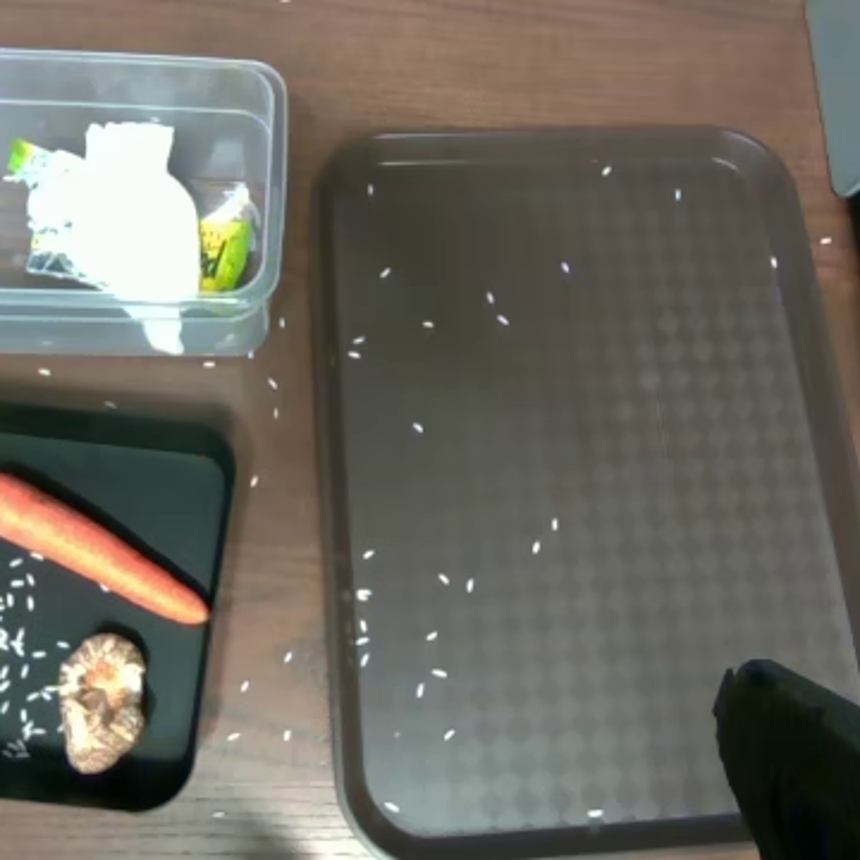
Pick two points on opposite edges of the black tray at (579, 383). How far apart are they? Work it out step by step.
Actual size ≈ 30.2 cm
Edges: (326, 502), (856, 474)
Apparent size = √((856 - 326)² + (502 - 474)²) = 531 px
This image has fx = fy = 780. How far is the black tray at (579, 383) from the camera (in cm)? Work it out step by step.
Distance from the camera = focal length × actual size / apparent size = 780 × 30.2 / 531 = 44.4 cm
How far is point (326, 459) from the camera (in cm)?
43.1
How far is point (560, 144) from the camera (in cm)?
48.7
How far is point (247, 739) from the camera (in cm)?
39.5
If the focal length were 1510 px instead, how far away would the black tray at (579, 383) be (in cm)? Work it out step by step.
Distance from the camera = focal length × actual size / apparent size = 1510 × 30.2 / 531 = 85.9 cm
